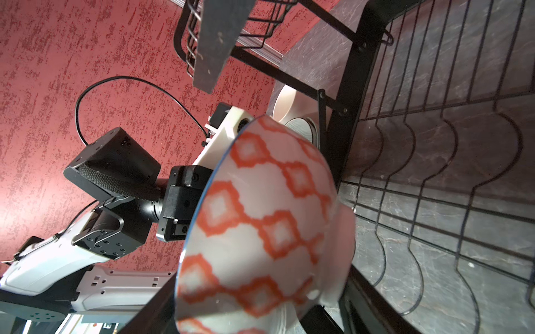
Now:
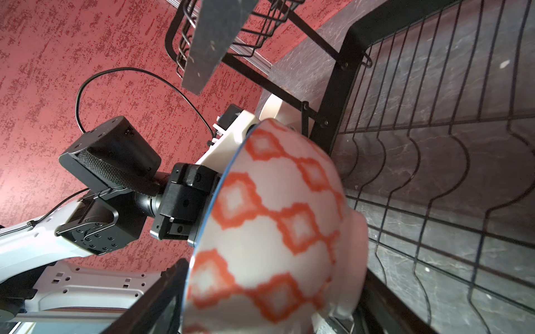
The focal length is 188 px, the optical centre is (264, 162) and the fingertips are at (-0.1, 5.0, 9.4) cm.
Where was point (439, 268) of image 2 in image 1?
[485, 263]
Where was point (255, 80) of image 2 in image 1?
[266, 72]
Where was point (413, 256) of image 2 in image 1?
[454, 250]
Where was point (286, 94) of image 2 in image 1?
[299, 83]
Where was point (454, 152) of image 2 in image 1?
[501, 131]
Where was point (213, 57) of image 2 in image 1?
[222, 51]
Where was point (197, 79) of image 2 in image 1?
[208, 76]
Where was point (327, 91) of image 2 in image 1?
[344, 76]
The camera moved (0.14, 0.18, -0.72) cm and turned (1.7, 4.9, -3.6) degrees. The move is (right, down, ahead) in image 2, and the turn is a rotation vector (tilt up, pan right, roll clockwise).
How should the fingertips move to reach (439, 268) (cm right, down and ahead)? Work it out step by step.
Same point in image 1: (485, 263)
Lens distortion: small
Without the rotation = (485, 263) rotated by (-1.7, -4.9, 3.6) degrees = (447, 273)
Parallax in x = 447 − 439 = 8 px, too small to triangulate
Depth ≈ 16.1 cm
Right of the camera ≈ 15.0 cm
Down from the camera ≈ 8.5 cm
Offset = (right, down, depth) − fingertips = (15.0, 8.5, 16.1) − (-0.1, 5.0, 9.4) = (15.1, 3.5, 6.7) cm
If I closed now, would that point be between the fingertips? no
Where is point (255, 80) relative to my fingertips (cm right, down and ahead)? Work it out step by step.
Same point in image 1: (266, 72)
Lens distortion: small
Without the rotation = (266, 72) rotated by (-1.7, -4.9, 3.6) degrees = (255, 78)
Parallax in y = 78 − 80 = -2 px, too small to triangulate
Depth ≈ 22.4 cm
Right of the camera ≈ -1.1 cm
Down from the camera ≈ -9.1 cm
Offset = (right, down, depth) − fingertips = (-1.1, -9.1, 22.4) − (-0.1, 5.0, 9.4) = (-1.0, -14.1, 13.0) cm
If I closed now, would that point be between the fingertips? no
